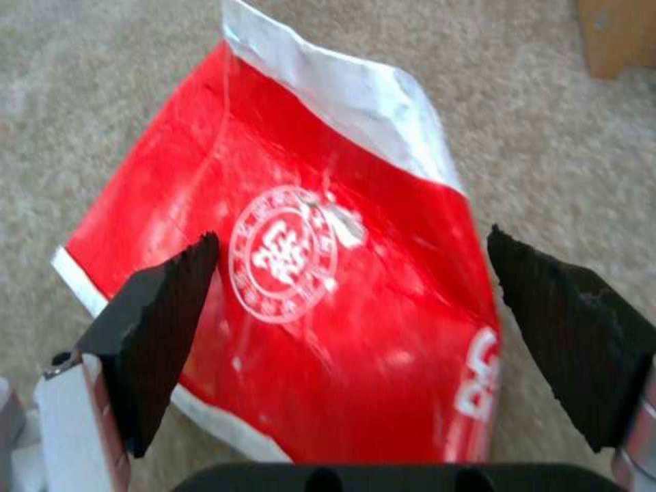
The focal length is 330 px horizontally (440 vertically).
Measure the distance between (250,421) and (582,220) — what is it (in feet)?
0.521

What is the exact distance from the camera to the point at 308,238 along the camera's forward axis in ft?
0.393

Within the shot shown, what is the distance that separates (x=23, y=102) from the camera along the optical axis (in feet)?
0.714

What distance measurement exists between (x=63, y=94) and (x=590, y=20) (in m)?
0.344

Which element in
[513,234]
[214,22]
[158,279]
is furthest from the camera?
[214,22]

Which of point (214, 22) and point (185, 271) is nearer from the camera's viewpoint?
point (185, 271)

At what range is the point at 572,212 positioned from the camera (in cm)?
15.5

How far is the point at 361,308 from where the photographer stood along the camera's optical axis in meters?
0.112

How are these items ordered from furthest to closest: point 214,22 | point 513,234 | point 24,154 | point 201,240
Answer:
point 214,22 → point 24,154 → point 513,234 → point 201,240

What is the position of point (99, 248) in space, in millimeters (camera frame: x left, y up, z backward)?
(90, 0, -130)

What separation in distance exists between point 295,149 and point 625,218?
152 mm

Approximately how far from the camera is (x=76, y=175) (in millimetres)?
184

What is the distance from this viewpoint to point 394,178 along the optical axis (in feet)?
0.351

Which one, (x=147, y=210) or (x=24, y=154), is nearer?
(x=147, y=210)

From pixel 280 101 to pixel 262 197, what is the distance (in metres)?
0.027

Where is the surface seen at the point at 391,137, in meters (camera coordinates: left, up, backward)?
(-0.020, 0.026, -0.102)

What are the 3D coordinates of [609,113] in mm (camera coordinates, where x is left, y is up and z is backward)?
(-156, 56, -184)

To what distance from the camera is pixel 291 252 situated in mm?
120

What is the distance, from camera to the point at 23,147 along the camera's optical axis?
198mm

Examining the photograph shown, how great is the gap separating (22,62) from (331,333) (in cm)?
28.2

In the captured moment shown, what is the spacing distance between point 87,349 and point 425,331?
9.0 centimetres

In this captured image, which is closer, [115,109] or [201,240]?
[201,240]

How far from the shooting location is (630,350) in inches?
2.88
